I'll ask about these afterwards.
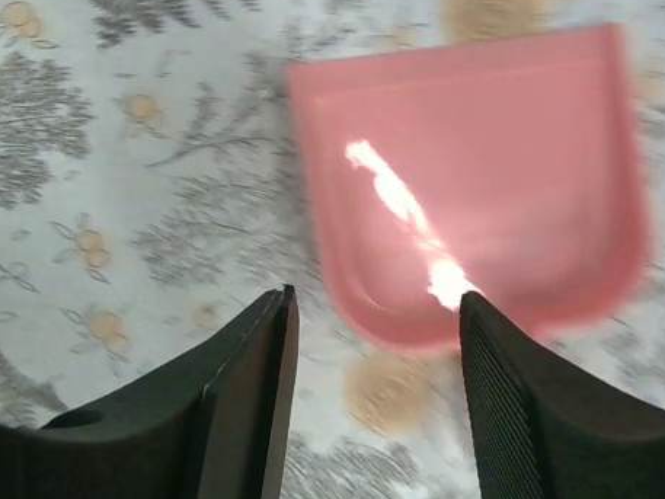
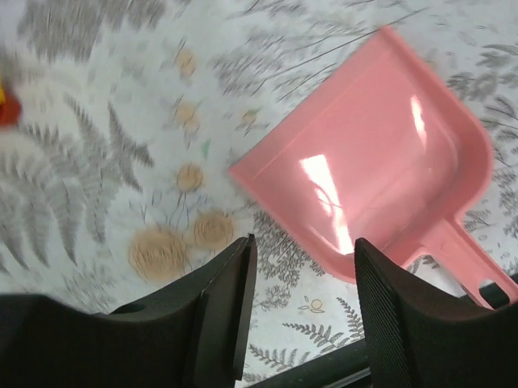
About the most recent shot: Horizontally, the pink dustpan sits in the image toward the right.
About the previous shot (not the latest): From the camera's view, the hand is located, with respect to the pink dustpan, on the left.
